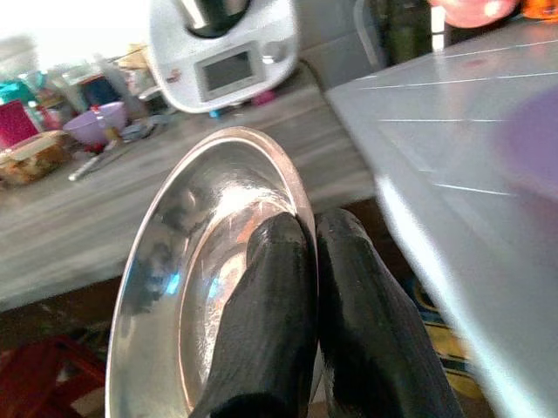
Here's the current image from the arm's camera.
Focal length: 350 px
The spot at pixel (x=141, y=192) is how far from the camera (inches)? 17.3in
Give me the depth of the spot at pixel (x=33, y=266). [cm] 36.7cm
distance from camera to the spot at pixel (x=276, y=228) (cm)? 8.3cm
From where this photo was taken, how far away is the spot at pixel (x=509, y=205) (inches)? 7.7in
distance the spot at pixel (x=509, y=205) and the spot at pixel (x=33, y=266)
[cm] 42.6cm
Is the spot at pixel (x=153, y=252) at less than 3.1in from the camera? no
